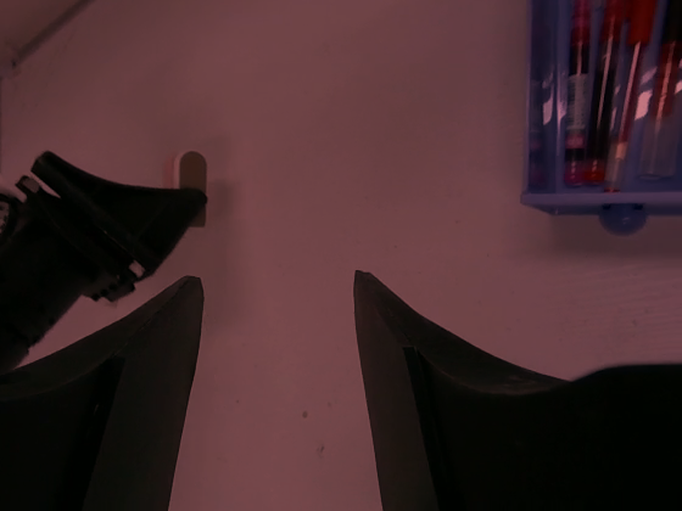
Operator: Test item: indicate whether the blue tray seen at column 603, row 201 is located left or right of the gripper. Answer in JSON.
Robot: {"estimate": "right"}
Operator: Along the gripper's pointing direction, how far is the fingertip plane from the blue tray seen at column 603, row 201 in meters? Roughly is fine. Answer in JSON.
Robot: {"estimate_m": 0.05}
